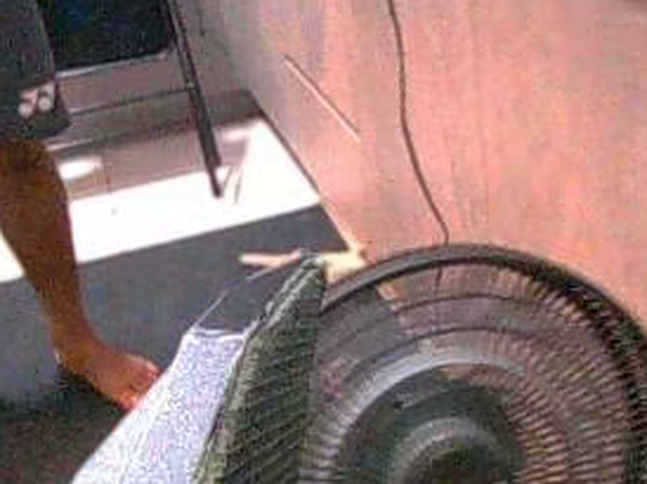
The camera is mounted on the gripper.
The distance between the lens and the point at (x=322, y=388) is 24 in.
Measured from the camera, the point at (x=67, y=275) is 57 in away.
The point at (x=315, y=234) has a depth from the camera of 68 in.
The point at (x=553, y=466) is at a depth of 25 in.
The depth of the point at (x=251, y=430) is 3 in.
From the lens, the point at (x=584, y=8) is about 29 in away.
